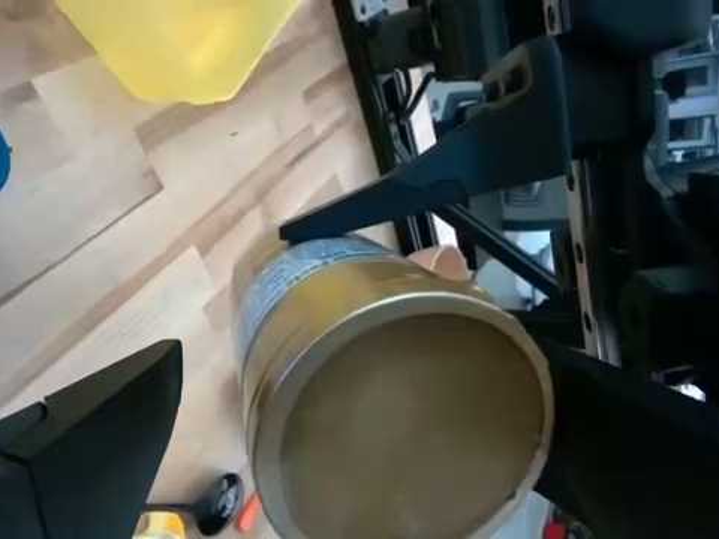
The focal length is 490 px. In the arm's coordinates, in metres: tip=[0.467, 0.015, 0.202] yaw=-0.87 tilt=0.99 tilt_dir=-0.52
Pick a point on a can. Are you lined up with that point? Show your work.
Can: pixel (397, 391)
Going straight down, the gripper lands at: (358, 358)
Gap right in the image ≈ -0.010 m (measured in the arm's xy plane; from this camera angle, the point appears right of the landing spot)
Gap up in the image ≈ -0.002 m
Image right, in the arm's axes = (cos(yaw), sin(yaw)) = (cos(-0.87), sin(-0.87)) = (0.645, -0.764)
Image up, in the arm's axes = (-sin(yaw), cos(yaw)) = (0.764, 0.645)
Move = gap right × image right + gap up × image up = -0.010 × (0.645, -0.764) + (-0.002) × (0.764, 0.645) = (-0.008, 0.006) m
Goal = tip + move = (0.467, 0.015) + (-0.008, 0.006) = (0.459, 0.021) m
Length of the move = √((-0.008)² + 0.006²) = 0.010 m
Lined up (within 0.02 m)? 0.010 < 0.02, so yes
